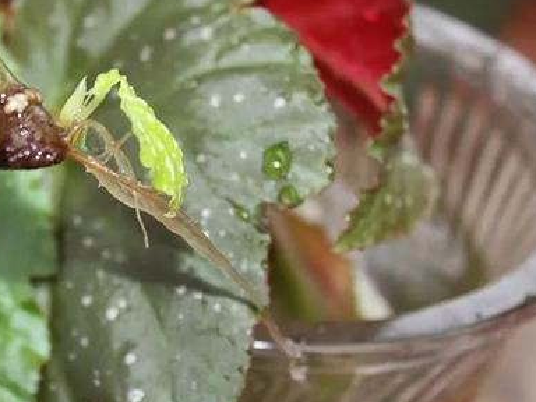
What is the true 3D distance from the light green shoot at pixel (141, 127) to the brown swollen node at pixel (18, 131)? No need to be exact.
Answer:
2 centimeters
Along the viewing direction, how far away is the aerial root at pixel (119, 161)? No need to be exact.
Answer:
28 centimeters
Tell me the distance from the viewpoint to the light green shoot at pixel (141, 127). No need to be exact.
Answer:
27 centimeters
